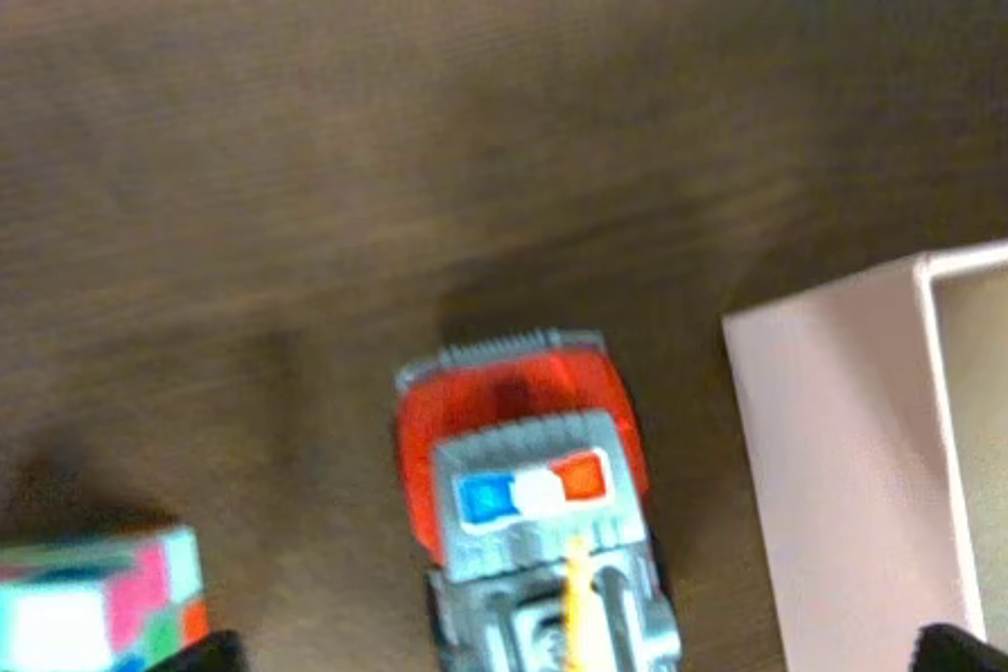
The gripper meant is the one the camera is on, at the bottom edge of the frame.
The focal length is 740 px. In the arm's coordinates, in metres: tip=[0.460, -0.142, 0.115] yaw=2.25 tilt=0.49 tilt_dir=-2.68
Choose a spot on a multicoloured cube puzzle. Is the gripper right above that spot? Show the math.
Multicoloured cube puzzle: pixel (12, 632)
Where the gripper would land: (557, 586)
Error right in the image ~ -0.109 m
Error up in the image ~ -0.011 m
Image right, in the arm's axes = (cos(yaw), sin(yaw)) = (cos(2.25), sin(2.25)) = (-0.628, 0.778)
Image up, in the arm's axes = (-sin(yaw), cos(yaw)) = (-0.778, -0.628)
Move = error right * image right + error up * image up = -0.109 * (-0.628, 0.778) + (-0.011) * (-0.778, -0.628) = (0.077, -0.078) m
New position = tip + move = (0.460, -0.142) + (0.077, -0.078) = (0.537, -0.220) m
Length of the move = sqrt(0.077**2 + (-0.078)**2) = 0.110 m
Lined up (within 0.02 m)? 0.110 >= 0.02, so no
